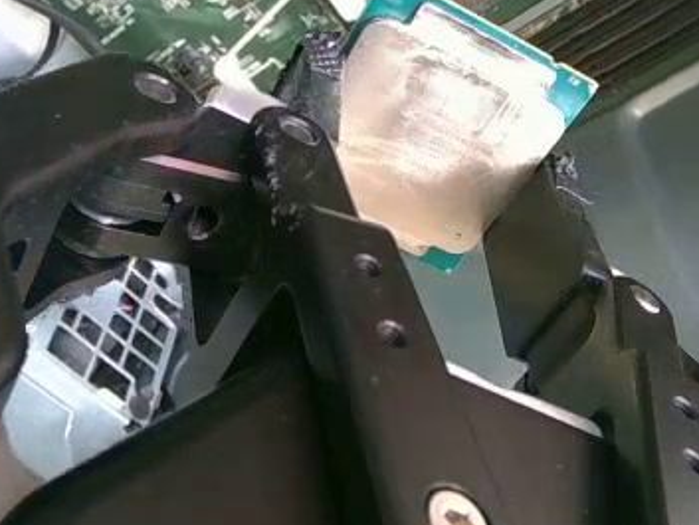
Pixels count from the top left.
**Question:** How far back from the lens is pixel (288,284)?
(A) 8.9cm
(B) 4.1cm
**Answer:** (A) 8.9cm

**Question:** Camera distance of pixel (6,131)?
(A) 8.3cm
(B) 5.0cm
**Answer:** (A) 8.3cm

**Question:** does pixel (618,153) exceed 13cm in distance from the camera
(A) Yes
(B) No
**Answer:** (A) Yes

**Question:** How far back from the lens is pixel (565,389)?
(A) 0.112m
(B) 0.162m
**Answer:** (A) 0.112m

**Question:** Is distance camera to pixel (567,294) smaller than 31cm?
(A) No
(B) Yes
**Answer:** (B) Yes

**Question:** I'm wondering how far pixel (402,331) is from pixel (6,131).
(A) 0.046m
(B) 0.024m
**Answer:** (A) 0.046m

